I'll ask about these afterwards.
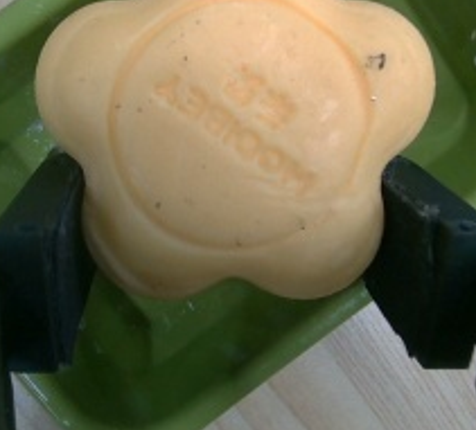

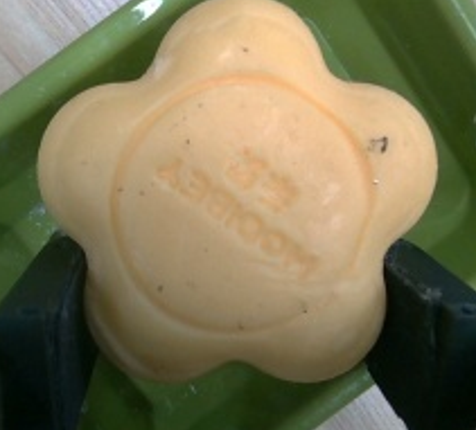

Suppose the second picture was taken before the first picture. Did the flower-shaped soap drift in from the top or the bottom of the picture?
the bottom
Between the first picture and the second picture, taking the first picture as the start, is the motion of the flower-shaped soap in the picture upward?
no
